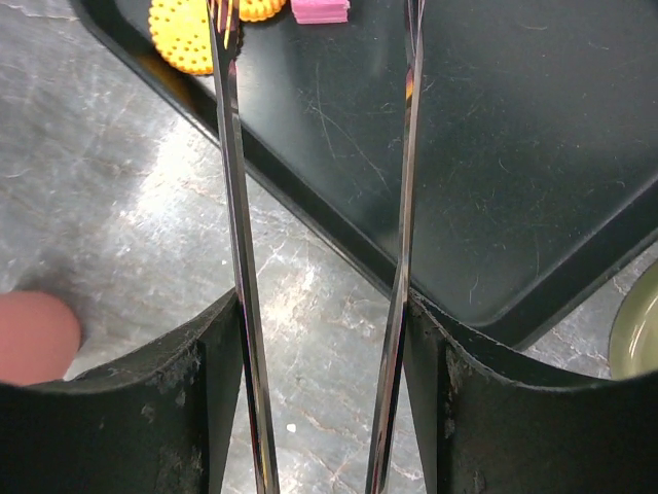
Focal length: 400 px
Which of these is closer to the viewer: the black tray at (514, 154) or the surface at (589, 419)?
That's the surface at (589, 419).

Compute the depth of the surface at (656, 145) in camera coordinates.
Depth: 24.0 centimetres.

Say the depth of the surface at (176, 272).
It's about 26.9 centimetres away.

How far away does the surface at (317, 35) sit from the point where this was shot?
That's 22.7 centimetres.

